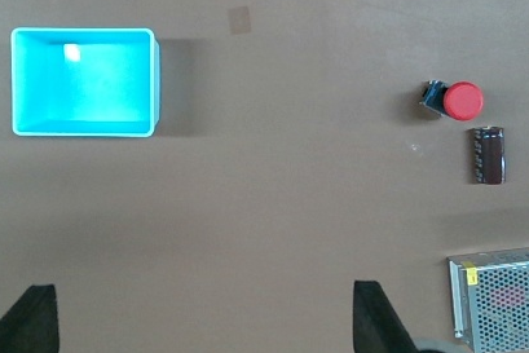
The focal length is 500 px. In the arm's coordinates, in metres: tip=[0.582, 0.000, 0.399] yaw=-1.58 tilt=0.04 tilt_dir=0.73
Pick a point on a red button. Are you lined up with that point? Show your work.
Red button: pixel (463, 96)
Spot straight below the gripper: (240, 138)
Offset right in the image ≈ 0.219 m
Offset up in the image ≈ 0.048 m
Image right, in the arm's axes = (cos(yaw), sin(yaw)) = (cos(-1.58), sin(-1.58)) = (-0.009, -1.000)
Image up, in the arm's axes = (-sin(yaw), cos(yaw)) = (1.000, -0.009)
Move = offset right × image right + offset up × image up = 0.219 × (-0.009, -1.000) + 0.048 × (1.000, -0.009) = (0.046, -0.219) m
New position = tip + move = (0.582, 0.000) + (0.046, -0.219) = (0.628, -0.219) m
Length of the move = √(0.046² + (-0.219)²) = 0.224 m
Lined up (within 0.02 m)? 0.224 ≥ 0.02, so no
